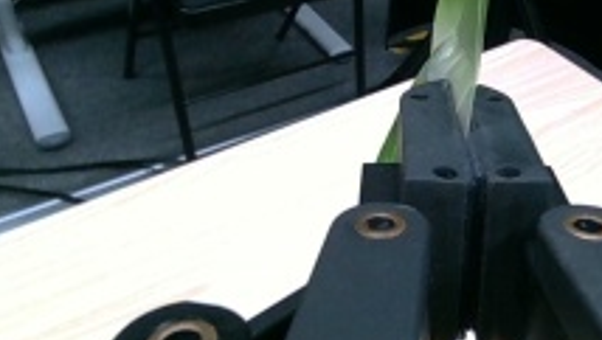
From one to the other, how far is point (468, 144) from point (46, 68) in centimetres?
171.3

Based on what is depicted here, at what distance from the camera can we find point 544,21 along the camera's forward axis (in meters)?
1.393

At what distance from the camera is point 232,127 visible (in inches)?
57.88

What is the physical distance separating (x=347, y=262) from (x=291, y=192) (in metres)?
0.425

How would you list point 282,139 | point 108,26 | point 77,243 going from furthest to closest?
point 108,26 > point 282,139 > point 77,243

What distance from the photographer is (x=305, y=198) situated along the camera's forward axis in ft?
1.606

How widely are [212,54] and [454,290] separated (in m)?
1.640

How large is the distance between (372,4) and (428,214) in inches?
74.26

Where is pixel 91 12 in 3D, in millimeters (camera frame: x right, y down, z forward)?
(-588, -454, 1844)

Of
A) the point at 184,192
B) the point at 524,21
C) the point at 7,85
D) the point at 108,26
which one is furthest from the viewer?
the point at 108,26

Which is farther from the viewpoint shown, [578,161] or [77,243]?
[578,161]

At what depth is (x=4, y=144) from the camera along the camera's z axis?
145.6cm

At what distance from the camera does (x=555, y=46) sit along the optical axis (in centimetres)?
136.9

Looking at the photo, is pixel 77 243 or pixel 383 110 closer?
pixel 77 243

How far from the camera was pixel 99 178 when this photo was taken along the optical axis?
138.3 cm

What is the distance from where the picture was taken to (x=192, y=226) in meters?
0.471

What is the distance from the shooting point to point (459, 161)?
8.7 cm

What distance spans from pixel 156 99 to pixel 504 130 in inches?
60.31

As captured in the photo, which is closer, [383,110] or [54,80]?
[383,110]

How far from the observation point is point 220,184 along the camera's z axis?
500mm

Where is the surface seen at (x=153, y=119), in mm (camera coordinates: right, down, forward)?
(-340, -122, 1519)

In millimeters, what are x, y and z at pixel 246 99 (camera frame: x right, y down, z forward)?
(-129, -175, 1542)

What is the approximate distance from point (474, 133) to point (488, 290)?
26 mm
